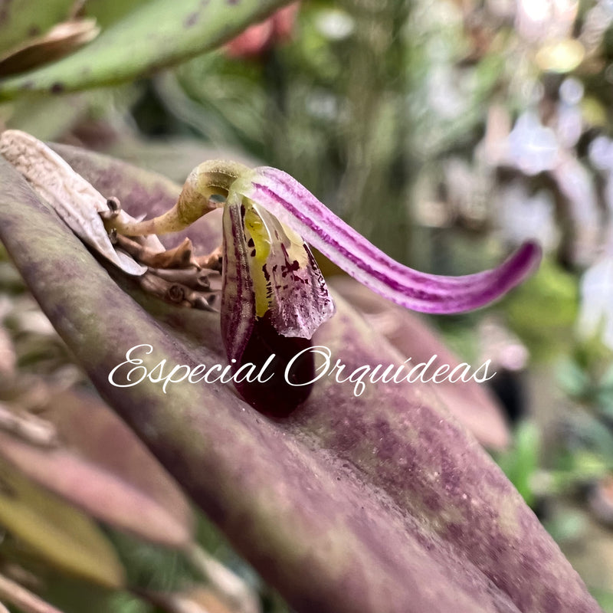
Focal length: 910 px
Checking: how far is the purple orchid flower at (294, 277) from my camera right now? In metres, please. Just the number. 0.044
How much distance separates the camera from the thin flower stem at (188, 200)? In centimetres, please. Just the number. 4.3
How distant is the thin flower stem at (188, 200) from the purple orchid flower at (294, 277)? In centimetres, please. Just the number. 0.6
